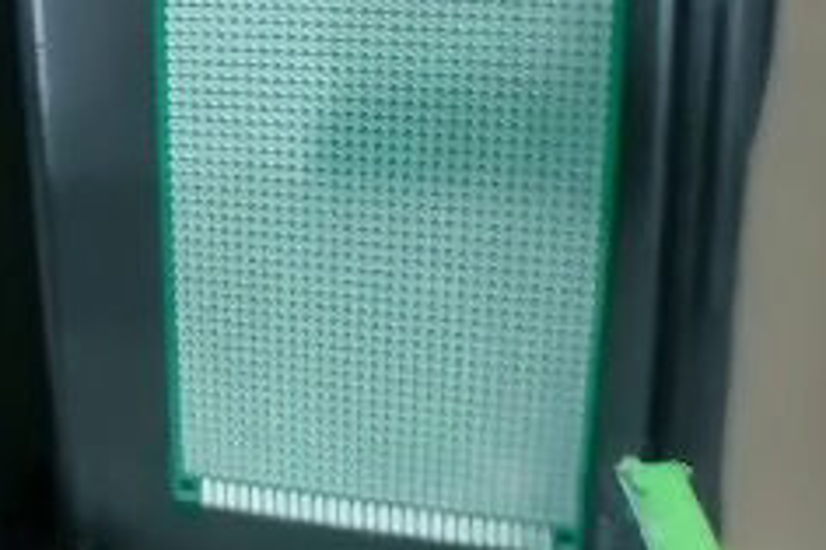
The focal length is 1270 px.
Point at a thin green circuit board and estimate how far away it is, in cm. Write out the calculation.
Location: (386, 50)
Edges: (166, 209), (614, 219)
Size in the image = sqrt((614 - 166)**2 + (219 - 209)**2) = 448 px
Actual size ~ 7.8 cm
Distance = focal length * actual size / size in the image = 1270 * 7.8 / 448 = 22.1 cm
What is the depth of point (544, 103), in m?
0.201
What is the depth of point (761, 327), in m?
0.203
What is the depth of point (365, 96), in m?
0.209
